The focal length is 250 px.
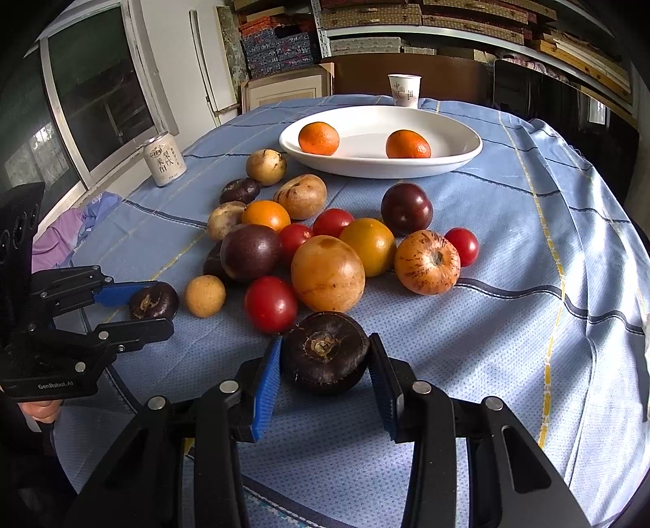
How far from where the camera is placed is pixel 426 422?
0.060 metres

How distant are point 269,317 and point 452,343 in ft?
0.332

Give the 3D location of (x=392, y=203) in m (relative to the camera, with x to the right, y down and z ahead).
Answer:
(0.047, -0.053, 0.170)

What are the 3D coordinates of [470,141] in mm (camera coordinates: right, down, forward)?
(181, -171, 244)

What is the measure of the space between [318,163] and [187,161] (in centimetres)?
35.6

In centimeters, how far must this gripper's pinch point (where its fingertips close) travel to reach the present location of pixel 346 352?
2.2

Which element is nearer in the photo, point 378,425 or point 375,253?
point 378,425

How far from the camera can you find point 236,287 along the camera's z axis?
0.167 meters

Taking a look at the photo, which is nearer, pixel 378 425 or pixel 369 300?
pixel 378 425

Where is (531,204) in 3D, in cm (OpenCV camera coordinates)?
(21.8, -7.8, 19.2)

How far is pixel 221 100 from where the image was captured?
1.224 meters

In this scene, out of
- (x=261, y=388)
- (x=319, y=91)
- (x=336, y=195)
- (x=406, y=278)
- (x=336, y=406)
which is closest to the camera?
(x=261, y=388)

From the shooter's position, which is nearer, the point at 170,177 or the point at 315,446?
the point at 315,446

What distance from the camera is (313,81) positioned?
108.8cm

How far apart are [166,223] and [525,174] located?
1.540 ft

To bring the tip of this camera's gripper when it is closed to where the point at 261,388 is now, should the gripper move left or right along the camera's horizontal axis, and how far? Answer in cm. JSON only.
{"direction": "left", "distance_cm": 2.4}

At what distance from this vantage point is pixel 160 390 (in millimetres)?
114

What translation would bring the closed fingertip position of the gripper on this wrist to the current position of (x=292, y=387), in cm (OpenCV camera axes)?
(-1.9, 1.9, -1.2)

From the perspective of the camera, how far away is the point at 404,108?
0.334 m

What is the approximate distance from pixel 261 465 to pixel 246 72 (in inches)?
78.33

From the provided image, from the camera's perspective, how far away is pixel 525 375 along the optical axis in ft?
0.317

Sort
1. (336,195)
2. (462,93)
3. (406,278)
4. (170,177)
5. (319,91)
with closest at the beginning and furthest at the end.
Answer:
(406,278)
(336,195)
(170,177)
(462,93)
(319,91)

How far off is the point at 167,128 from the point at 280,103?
95.9 centimetres

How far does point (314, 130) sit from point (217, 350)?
23.3 centimetres

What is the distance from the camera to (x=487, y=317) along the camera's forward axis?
0.427 ft

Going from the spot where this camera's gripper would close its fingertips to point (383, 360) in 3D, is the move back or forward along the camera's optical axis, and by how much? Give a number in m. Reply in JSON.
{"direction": "back", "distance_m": 0.033}

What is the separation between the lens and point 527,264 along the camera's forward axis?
0.148 m
